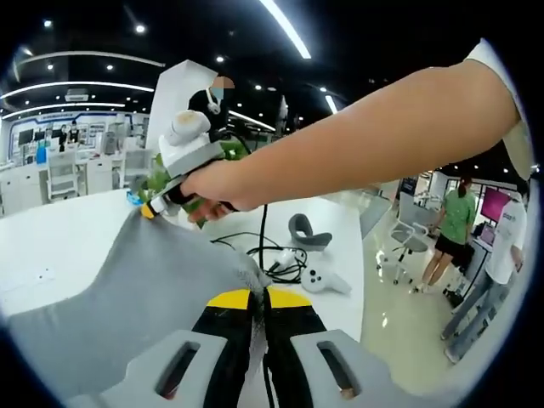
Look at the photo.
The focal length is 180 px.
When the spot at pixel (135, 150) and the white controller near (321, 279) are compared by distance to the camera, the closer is the white controller near (321, 279).
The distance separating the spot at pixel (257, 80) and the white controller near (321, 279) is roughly 4.35 m.
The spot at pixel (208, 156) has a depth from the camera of 0.22 m.
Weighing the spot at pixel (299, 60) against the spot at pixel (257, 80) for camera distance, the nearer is the spot at pixel (299, 60).
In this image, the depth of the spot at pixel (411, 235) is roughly 1.53 m.
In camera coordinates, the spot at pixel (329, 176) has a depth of 0.14 m.
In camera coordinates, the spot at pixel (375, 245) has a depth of 2.75 m.
